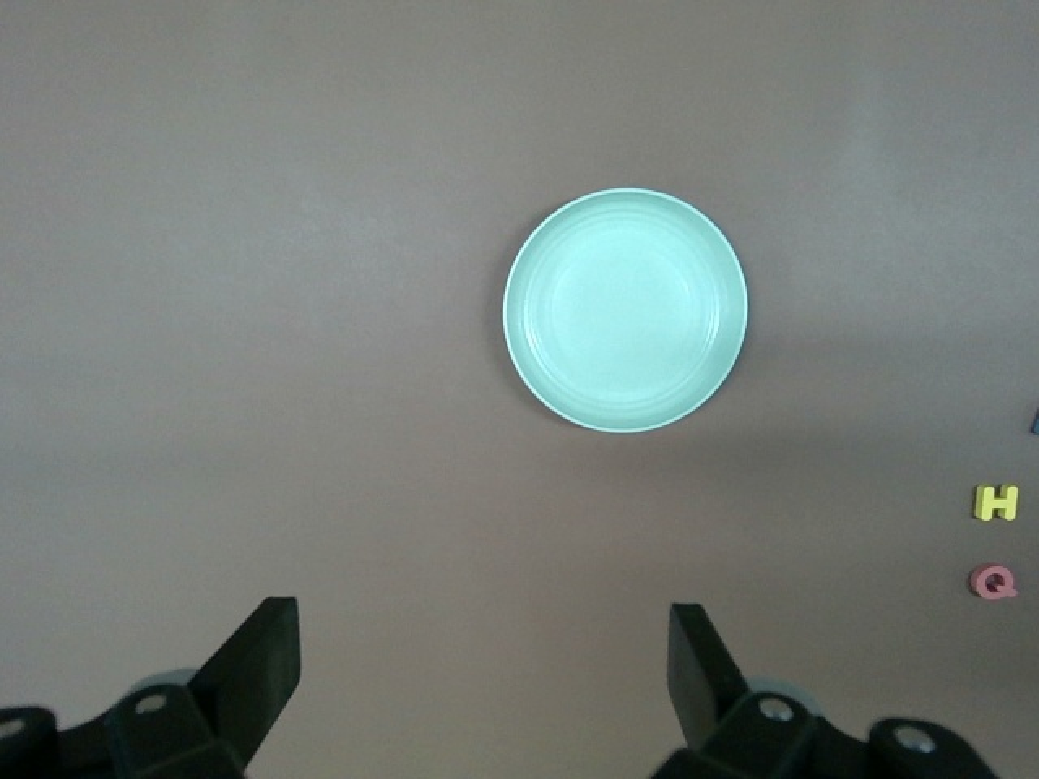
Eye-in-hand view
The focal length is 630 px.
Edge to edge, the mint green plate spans 19.8 centimetres.
